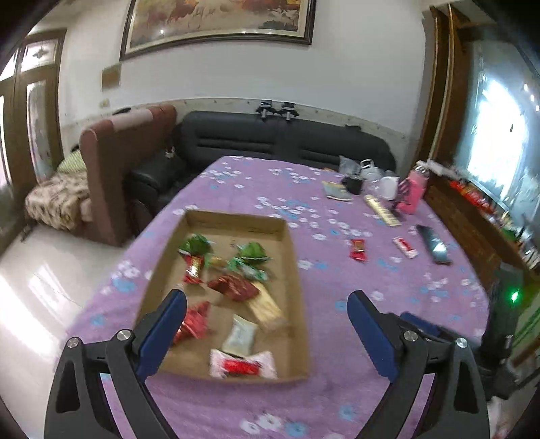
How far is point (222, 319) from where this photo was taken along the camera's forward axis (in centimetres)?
25.4

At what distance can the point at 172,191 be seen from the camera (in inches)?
47.73

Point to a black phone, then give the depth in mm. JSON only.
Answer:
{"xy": [434, 244], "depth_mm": 444}

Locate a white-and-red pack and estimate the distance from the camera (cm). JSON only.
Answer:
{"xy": [405, 247], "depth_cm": 42.5}

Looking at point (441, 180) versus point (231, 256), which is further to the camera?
point (441, 180)

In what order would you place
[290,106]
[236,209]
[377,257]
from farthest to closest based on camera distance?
1. [290,106]
2. [236,209]
3. [377,257]

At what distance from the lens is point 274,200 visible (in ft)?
1.747

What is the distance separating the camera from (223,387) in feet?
0.591

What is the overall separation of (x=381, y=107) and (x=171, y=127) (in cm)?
185.0

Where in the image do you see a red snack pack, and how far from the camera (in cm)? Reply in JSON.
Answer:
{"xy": [358, 250], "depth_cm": 39.7}

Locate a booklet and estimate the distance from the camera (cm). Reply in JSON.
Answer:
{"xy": [336, 191], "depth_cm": 61.8}

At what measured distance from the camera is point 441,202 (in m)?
1.017

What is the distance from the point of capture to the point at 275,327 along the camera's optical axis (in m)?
0.250

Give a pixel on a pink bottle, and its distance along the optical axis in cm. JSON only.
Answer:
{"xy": [413, 192], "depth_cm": 53.5}

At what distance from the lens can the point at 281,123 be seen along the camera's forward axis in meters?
1.410

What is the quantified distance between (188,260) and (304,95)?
1.682m

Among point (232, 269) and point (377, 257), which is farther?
point (377, 257)

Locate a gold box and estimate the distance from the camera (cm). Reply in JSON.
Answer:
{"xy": [383, 210], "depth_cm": 54.0}

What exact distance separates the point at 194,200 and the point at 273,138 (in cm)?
116.5

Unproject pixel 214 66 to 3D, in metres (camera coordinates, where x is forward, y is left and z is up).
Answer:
(1.307, 0.445, 1.416)

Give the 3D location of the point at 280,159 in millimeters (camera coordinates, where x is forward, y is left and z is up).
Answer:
(1487, -102, 546)

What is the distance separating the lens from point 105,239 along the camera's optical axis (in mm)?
1209

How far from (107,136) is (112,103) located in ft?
4.213
